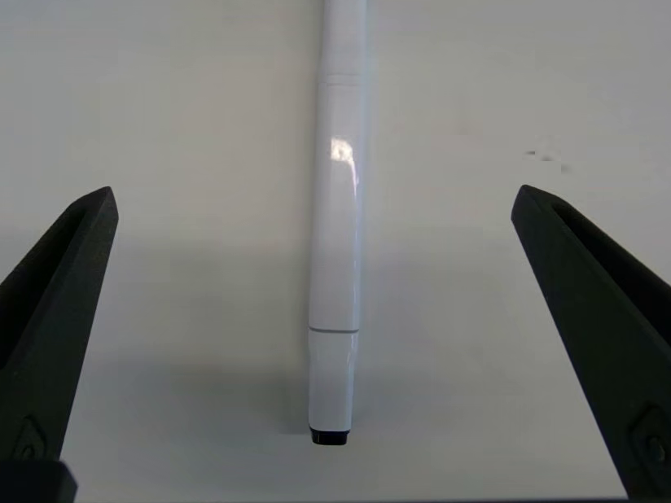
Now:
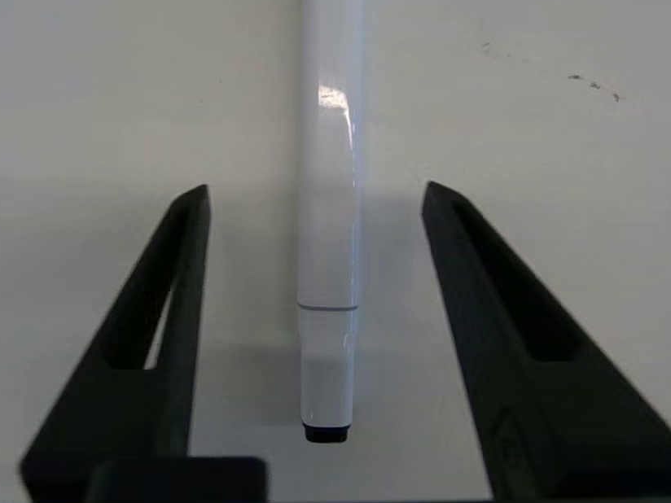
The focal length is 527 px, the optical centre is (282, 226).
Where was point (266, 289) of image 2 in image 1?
[284, 315]
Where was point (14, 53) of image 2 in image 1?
[88, 118]
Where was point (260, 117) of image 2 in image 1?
[284, 176]
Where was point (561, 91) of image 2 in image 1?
[520, 164]
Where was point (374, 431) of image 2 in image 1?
[370, 438]
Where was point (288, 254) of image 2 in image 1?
[303, 287]
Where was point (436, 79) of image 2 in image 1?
[423, 152]
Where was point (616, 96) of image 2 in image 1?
[563, 170]
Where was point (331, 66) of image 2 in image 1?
[341, 139]
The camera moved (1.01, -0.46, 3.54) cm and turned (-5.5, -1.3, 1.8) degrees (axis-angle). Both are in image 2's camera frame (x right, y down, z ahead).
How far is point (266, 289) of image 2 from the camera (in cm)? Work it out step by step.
In image 1: (284, 315)
Lens distortion: small
Corrected for the turn = (284, 315) rotated by (5.5, 1.3, -1.8) degrees = (298, 263)
Parallax in x = 298 - 266 = 32 px
Pixels from centre = 298 - 282 = 16 px
Depth = (focal length * move right - pixels from centre * move ahead) / parallax = (527 * 1.01 - 16 * 3.54) / 32 = (532.27 - 56.64) / 32 = 475.63 / 32 = 14.9 cm
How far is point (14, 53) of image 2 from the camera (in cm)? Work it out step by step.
In image 1: (88, 118)
Lens distortion: small
Corrected for the turn = (88, 118) rotated by (5.5, 1.3, -1.8) degrees = (93, 71)
Parallax in x = 93 - 14 = 79 px
Pixels from centre = 93 - 282 = -189 px
Depth = (focal length * move right - pixels from centre * move ahead) / parallax = (527 * 1.01 - (-189) * 3.54) / 79 = (532.27 - (-669.06)) / 79 = 1201.33 / 79 = 15.2 cm
